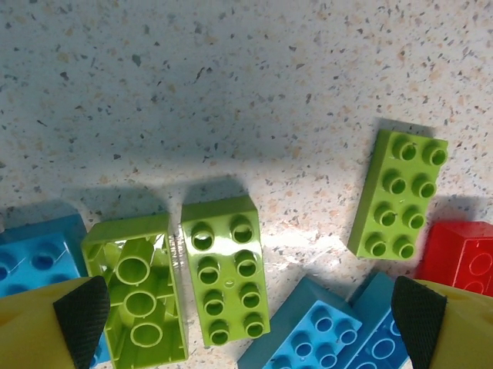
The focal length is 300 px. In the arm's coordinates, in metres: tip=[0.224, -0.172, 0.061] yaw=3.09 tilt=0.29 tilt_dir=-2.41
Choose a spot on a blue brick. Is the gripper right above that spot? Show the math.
Blue brick: pixel (40, 253)
Going straight down, the gripper lands at: (234, 244)
Error right in the image ≈ -0.073 m
Error up in the image ≈ 0.004 m
Image right, in the arm's axes = (cos(yaw), sin(yaw)) = (cos(3.09), sin(3.09)) = (-0.999, 0.052)
Image up, in the arm's axes = (-sin(yaw), cos(yaw)) = (-0.052, -0.999)
Move = error right × image right + error up × image up = -0.073 × (-0.999, 0.052) + 0.004 × (-0.052, -0.999) = (0.073, -0.008) m
New position = tip + move = (0.224, -0.172) + (0.073, -0.008) = (0.297, -0.180) m
Distance to move = √(0.073² + (-0.008)²) = 0.073 m
Lined up (within 0.02 m)? 0.073 ≥ 0.02, so no
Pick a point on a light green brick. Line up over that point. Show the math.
Light green brick: pixel (125, 251)
Going straight down, the gripper lands at: (234, 244)
Error right in the image ≈ -0.043 m
Error up in the image ≈ 0.001 m
Image right, in the arm's axes = (cos(yaw), sin(yaw)) = (cos(3.09), sin(3.09)) = (-0.999, 0.052)
Image up, in the arm's axes = (-sin(yaw), cos(yaw)) = (-0.052, -0.999)
Move = error right × image right + error up × image up = -0.043 × (-0.999, 0.052) + 0.001 × (-0.052, -0.999) = (0.043, -0.003) m
New position = tip + move = (0.224, -0.172) + (0.043, -0.003) = (0.267, -0.175) m
Distance to move = √(0.043² + (-0.003)²) = 0.043 m
Lined up already (within 0.02 m)? 0.043 ≥ 0.02, so no
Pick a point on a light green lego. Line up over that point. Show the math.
Light green lego: pixel (399, 188)
Going straight down, the gripper lands at: (234, 244)
Error right in the image ≈ 0.079 m
Error up in the image ≈ 0.019 m
Image right, in the arm's axes = (cos(yaw), sin(yaw)) = (cos(3.09), sin(3.09)) = (-0.999, 0.052)
Image up, in the arm's axes = (-sin(yaw), cos(yaw)) = (-0.052, -0.999)
Move = error right × image right + error up × image up = 0.079 × (-0.999, 0.052) + 0.019 × (-0.052, -0.999) = (-0.080, -0.015) m
New position = tip + move = (0.224, -0.172) + (-0.080, -0.015) = (0.144, -0.187) m
Distance to move = √((-0.080)² + (-0.015)²) = 0.081 m
Lined up already (within 0.02 m)? 0.081 ≥ 0.02, so no
